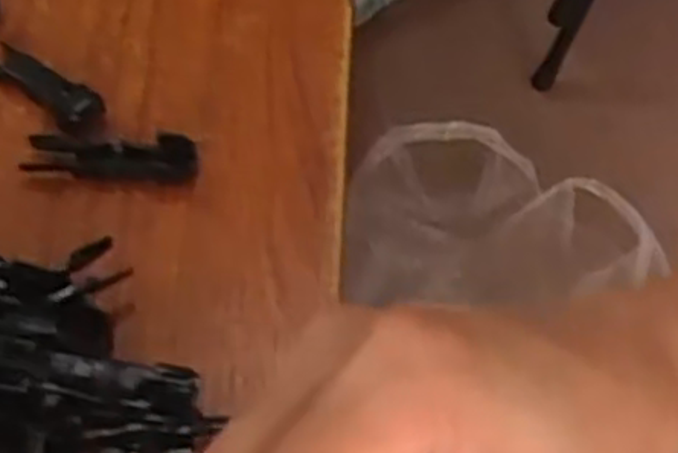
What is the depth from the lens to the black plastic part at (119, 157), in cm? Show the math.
Edges: (20, 163), (197, 162)
Physical size parallel to the image plane: about 5.8 cm
Apparent size = sqrt((197 - 20)^2 + (163 - 162)^2) = 177 px
Focal length: about 1030 px
Depth = focal length * physical size / apparent size = 1030 * 5.8 / 177 = 33.8 cm
